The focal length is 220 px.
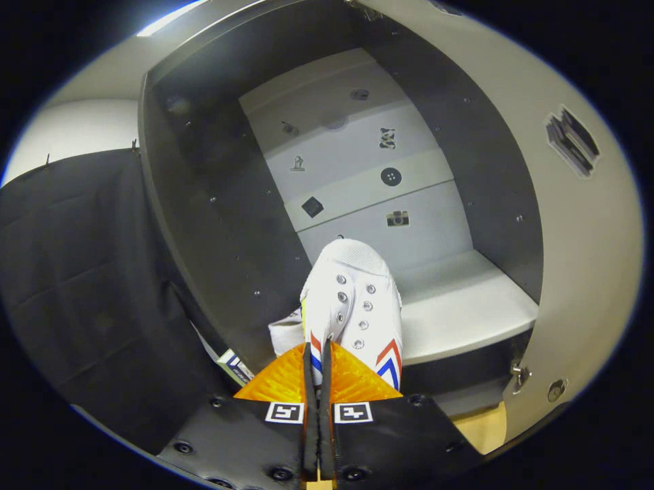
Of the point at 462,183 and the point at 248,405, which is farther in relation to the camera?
the point at 462,183

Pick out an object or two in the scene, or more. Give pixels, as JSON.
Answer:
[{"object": "shoe", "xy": [356, 306]}, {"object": "cabinet", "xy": [206, 224]}, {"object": "shelf", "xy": [466, 306]}, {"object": "door", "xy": [575, 224]}]

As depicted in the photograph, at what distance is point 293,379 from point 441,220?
1.316ft

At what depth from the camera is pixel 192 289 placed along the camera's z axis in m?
0.193

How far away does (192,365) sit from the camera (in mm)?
585

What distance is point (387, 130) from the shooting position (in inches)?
14.16

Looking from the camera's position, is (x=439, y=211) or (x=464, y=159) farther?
(x=439, y=211)

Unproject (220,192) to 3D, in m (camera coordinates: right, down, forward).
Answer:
(-0.152, -0.087, 0.288)

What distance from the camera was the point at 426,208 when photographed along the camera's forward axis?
39.0cm

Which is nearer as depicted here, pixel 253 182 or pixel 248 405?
pixel 248 405

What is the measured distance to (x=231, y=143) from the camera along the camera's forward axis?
1.139 ft

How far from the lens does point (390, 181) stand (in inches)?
15.47

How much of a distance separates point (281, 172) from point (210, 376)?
831 mm

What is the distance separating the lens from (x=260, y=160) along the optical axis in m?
0.428

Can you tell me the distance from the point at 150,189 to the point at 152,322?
2.257ft

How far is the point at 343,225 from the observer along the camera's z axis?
1.468 ft

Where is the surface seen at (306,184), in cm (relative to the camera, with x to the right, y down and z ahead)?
(-4.2, -14.1, 44.0)

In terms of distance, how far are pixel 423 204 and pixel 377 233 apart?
11.1 cm
